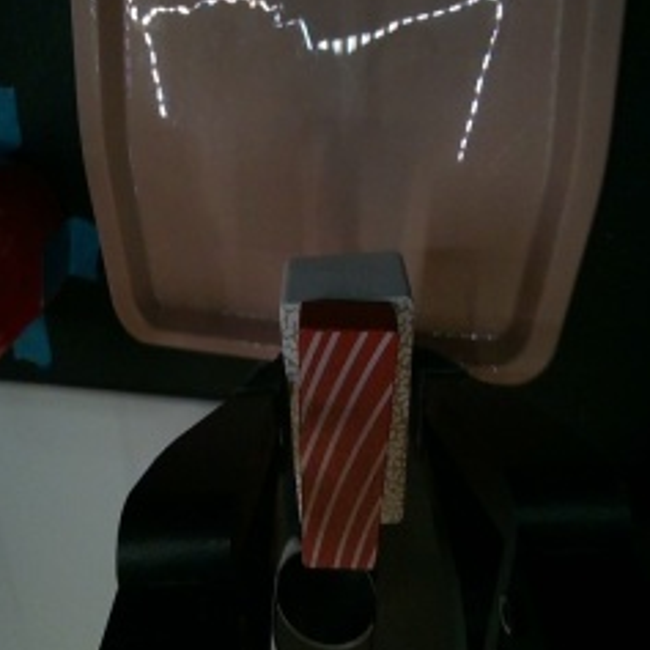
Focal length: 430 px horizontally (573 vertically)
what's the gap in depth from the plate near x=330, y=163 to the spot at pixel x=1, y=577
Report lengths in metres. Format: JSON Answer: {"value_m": 0.13}
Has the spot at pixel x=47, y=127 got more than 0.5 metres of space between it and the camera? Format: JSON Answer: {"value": false}
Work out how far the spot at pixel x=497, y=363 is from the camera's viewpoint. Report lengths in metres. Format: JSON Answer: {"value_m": 0.21}
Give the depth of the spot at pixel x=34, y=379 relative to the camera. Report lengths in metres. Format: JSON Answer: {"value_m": 0.26}
